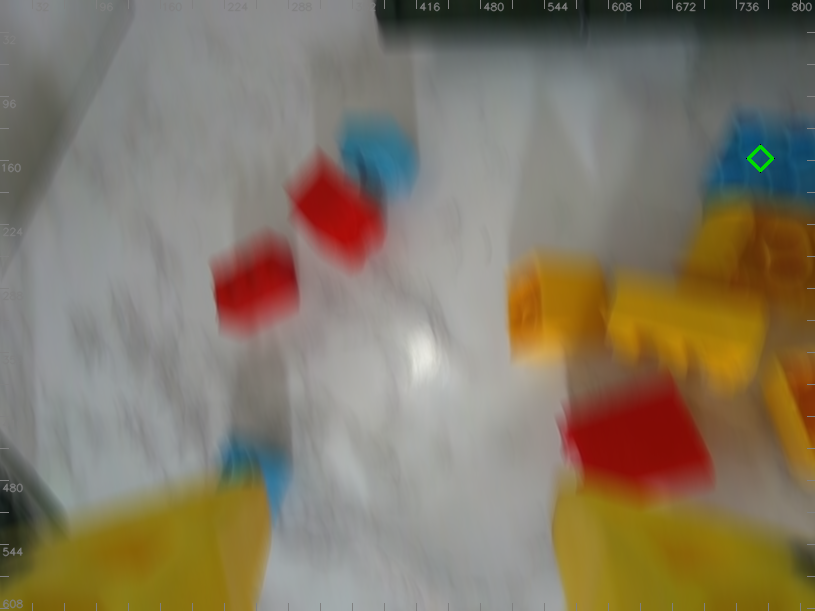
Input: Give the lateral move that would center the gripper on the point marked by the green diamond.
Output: 12.9 cm to the right, more or less.
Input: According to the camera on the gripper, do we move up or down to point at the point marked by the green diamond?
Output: In the picture, up.
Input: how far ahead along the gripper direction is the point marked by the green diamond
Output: 12.2 cm ahead.
